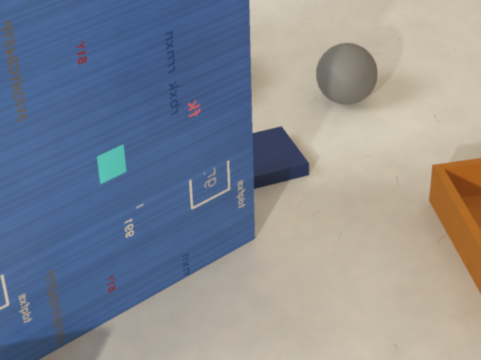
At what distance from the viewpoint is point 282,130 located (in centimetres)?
73.2

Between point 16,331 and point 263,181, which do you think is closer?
point 16,331

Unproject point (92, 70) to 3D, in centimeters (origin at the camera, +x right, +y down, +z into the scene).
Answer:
(-6.9, -5.1, 51.5)

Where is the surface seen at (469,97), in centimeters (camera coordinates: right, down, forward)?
(16.1, -5.8, 77.7)

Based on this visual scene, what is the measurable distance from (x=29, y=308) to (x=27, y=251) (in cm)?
3.6

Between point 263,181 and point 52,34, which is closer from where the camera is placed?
point 52,34

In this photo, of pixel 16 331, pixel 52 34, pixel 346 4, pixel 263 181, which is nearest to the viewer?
pixel 52 34

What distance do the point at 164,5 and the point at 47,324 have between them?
7.00 inches

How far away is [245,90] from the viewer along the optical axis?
59.1cm

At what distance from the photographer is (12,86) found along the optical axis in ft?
1.61

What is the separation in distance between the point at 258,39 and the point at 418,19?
0.423 feet

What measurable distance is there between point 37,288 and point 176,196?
0.09m

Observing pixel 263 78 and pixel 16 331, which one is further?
pixel 263 78

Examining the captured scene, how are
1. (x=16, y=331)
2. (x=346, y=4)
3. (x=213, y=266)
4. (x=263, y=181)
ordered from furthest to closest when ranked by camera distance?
1. (x=346, y=4)
2. (x=263, y=181)
3. (x=213, y=266)
4. (x=16, y=331)

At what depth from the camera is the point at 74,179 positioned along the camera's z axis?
54.0cm

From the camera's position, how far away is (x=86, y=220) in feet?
1.83

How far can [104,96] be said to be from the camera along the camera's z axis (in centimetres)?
52.8

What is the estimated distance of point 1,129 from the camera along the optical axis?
0.50 metres

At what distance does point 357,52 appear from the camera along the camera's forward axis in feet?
2.46

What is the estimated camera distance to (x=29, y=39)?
0.48 meters

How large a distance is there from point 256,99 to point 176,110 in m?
0.22

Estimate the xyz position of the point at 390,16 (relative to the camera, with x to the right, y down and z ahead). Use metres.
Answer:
(0.119, -0.130, 0.875)

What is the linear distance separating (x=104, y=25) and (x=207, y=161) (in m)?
0.12
